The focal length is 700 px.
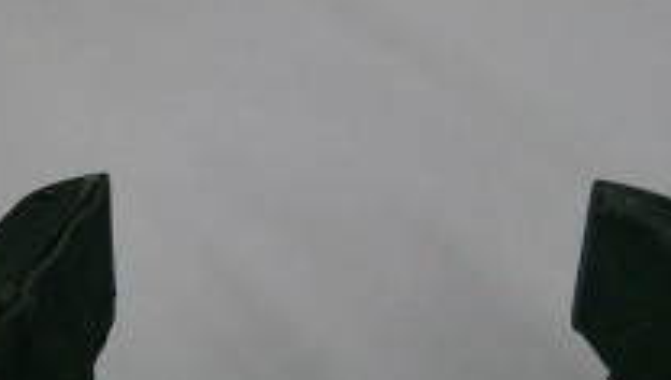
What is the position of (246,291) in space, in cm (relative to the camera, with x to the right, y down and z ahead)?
(-2.6, 2.9, 20.4)

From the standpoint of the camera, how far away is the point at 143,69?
0.273 meters

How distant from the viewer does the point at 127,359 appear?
0.188 meters

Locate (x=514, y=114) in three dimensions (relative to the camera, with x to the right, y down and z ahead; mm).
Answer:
(63, -27, 254)

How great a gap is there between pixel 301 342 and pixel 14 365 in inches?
5.12

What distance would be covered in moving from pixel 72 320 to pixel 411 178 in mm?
164

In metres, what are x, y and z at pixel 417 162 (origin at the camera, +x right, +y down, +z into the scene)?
(0.027, -0.009, 0.239)

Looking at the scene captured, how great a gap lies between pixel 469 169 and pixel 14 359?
187 mm

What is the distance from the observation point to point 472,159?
24.0 centimetres

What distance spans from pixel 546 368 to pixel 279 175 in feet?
0.331

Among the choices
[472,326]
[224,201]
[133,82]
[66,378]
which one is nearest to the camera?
[66,378]

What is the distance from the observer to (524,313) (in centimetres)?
19.9

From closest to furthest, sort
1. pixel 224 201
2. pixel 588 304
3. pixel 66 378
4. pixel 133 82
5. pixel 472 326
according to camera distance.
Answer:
pixel 66 378 < pixel 588 304 < pixel 472 326 < pixel 224 201 < pixel 133 82

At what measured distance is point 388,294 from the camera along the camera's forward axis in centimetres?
20.3

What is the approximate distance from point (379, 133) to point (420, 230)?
44 mm

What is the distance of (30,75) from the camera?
272 mm

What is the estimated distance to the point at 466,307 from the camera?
0.201 metres

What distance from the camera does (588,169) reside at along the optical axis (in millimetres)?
237

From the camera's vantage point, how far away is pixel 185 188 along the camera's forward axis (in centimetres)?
23.1

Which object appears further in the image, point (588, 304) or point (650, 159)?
point (650, 159)

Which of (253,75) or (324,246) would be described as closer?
(324,246)

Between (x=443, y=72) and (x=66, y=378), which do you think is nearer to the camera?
(x=66, y=378)

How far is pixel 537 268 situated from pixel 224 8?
0.569 feet
